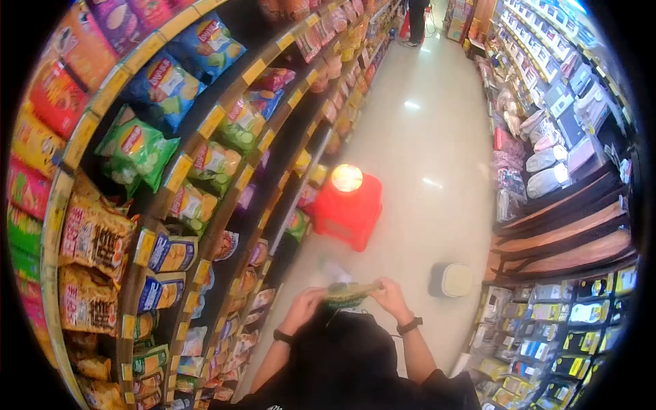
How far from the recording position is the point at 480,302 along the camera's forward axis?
1.153 m

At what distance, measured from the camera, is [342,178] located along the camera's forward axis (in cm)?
99.0

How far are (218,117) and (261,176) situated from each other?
480mm

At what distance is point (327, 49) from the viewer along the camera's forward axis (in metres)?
0.856

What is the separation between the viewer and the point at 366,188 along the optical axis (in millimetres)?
1033

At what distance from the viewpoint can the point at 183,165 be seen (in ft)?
1.279

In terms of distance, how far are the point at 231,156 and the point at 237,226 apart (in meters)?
0.363

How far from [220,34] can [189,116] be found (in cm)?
39.4

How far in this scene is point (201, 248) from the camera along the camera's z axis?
563 millimetres

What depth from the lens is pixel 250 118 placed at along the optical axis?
0.593 metres

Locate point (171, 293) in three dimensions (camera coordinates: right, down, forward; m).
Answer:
(-0.442, 0.265, 0.434)

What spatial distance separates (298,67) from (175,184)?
28.14 inches

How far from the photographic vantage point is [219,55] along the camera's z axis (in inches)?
15.94

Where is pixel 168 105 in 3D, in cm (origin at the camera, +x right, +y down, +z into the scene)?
(-37.3, -22.6, 35.2)

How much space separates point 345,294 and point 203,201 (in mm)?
481

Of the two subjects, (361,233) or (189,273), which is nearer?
(189,273)

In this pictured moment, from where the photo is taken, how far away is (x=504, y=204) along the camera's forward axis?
4.132ft

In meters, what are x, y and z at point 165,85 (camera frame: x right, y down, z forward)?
(-0.379, -0.272, 0.326)

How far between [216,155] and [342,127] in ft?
3.816
